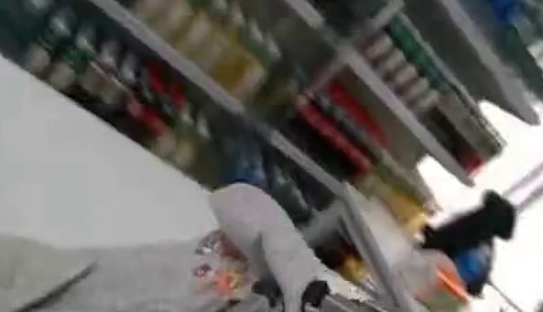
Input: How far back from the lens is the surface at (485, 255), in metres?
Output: 1.292 metres
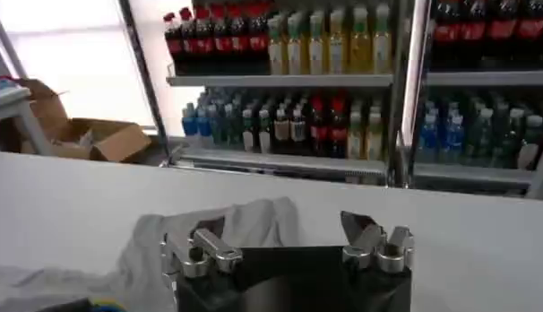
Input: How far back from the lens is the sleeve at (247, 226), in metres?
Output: 0.313 metres
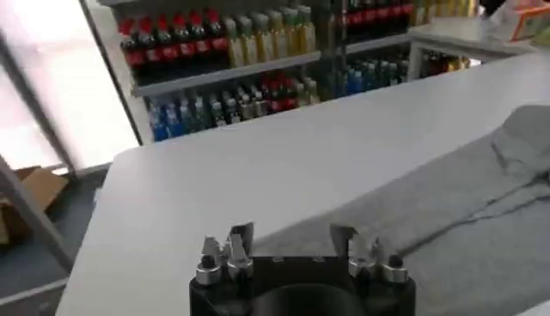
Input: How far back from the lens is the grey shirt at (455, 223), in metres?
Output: 0.325 metres
